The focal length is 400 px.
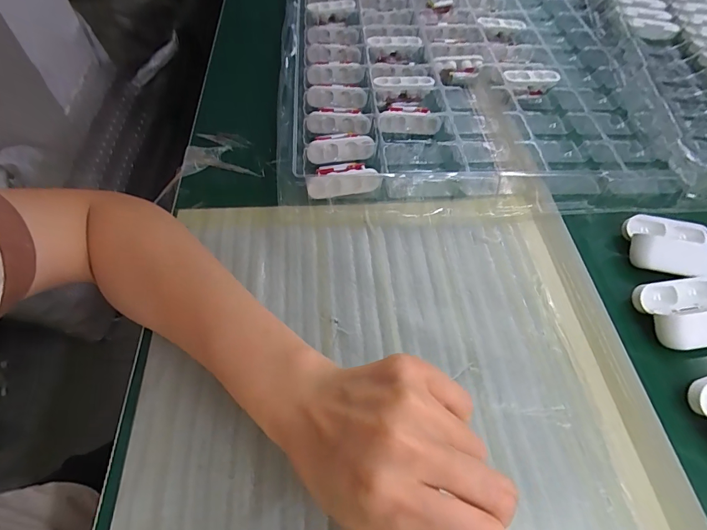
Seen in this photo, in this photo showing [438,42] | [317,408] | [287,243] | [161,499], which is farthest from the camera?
[438,42]

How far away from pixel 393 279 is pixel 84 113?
109.1 cm

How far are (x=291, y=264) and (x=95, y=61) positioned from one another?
3.685 ft

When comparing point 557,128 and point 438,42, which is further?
point 438,42

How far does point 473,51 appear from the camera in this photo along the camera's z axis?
0.479 m

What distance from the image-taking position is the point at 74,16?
99.0 cm

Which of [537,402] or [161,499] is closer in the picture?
[161,499]

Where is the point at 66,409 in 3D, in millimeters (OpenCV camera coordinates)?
(-722, 364, 999)

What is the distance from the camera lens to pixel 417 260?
0.319 metres

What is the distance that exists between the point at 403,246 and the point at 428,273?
0.030m

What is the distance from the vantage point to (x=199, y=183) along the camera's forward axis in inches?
14.47

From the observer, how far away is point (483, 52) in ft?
1.566

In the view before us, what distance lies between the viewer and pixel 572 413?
0.841 ft

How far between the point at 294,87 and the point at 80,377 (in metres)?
1.014

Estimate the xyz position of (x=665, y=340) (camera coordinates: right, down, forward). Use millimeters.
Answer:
(223, 54, 289)

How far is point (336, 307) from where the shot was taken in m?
0.293

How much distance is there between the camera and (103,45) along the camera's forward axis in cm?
106.8

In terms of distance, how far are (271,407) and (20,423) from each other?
1.127 m

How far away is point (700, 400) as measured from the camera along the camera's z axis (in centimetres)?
26.0

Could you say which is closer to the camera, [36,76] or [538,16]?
[538,16]

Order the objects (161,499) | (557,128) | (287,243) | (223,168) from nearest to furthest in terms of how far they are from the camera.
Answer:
(161,499) → (287,243) → (223,168) → (557,128)

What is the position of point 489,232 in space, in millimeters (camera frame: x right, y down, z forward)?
(115, -27, 339)

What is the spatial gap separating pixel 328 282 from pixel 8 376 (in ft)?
3.679
